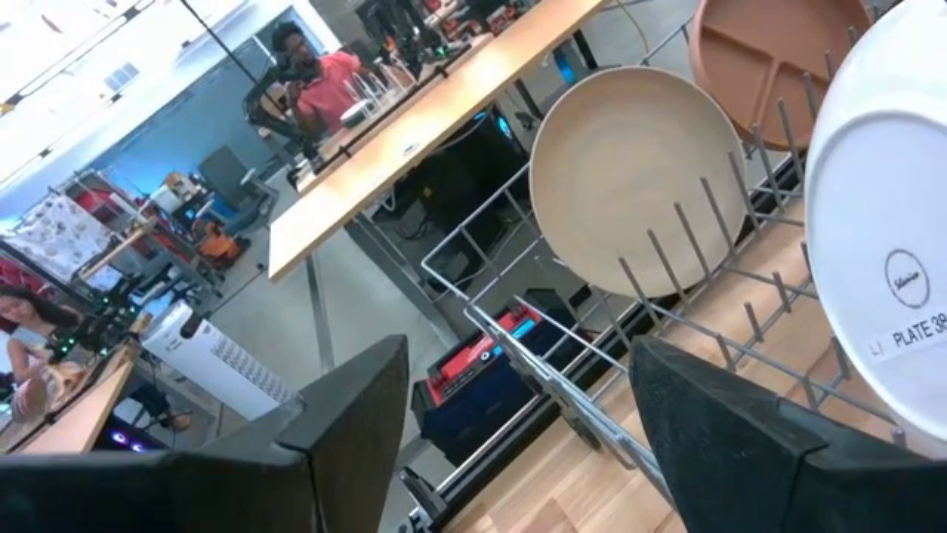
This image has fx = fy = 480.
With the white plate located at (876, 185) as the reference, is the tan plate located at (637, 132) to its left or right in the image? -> left
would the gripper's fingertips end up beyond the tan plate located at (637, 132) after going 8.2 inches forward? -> no
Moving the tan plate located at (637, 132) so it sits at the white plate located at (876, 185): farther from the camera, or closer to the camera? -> closer
